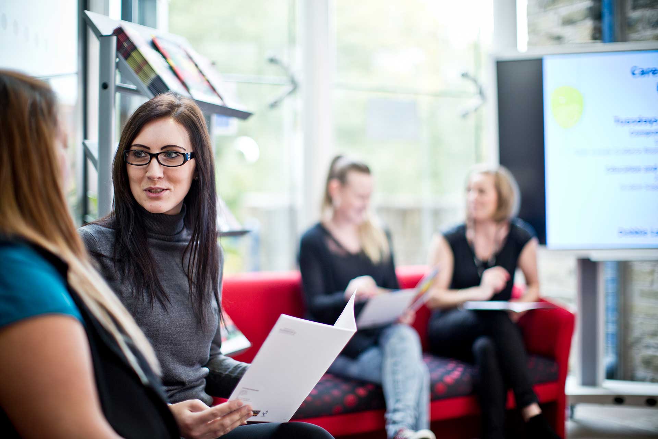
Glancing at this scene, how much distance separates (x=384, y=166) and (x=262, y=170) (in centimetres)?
78

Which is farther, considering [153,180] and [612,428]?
[612,428]

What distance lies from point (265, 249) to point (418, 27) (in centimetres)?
171

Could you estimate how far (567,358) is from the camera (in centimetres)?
237

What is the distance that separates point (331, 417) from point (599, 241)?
1557 mm

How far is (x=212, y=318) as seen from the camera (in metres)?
1.35

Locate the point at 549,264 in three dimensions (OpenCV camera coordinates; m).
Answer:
(1.34, 0.27, 3.23)

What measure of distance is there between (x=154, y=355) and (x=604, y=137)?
240 centimetres

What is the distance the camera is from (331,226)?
246cm

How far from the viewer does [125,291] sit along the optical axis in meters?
1.21

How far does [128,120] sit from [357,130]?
6.99ft

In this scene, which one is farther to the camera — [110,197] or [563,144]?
[563,144]

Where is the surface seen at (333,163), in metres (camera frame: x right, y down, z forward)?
(0.02, -0.26, 2.50)

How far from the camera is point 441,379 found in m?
2.16

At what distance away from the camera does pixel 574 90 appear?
2.60m

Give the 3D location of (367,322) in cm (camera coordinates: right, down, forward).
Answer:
(15, 41, 214)

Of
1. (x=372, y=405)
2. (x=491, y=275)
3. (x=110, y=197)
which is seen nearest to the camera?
(x=110, y=197)

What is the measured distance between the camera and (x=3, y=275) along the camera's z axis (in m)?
0.70

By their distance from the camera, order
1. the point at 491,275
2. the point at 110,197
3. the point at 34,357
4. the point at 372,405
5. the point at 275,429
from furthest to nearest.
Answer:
1. the point at 491,275
2. the point at 372,405
3. the point at 110,197
4. the point at 275,429
5. the point at 34,357

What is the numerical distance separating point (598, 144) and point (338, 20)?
1.63m

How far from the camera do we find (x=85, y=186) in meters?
2.13

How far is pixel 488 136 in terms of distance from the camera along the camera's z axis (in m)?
2.71

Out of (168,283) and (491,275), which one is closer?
(168,283)
